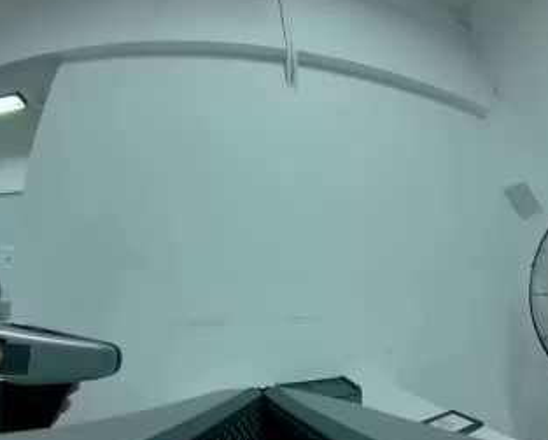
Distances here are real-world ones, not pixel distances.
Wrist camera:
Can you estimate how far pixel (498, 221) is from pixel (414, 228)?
633 mm.
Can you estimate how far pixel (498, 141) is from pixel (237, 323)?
1849 mm.
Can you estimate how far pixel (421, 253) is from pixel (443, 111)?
873 mm.
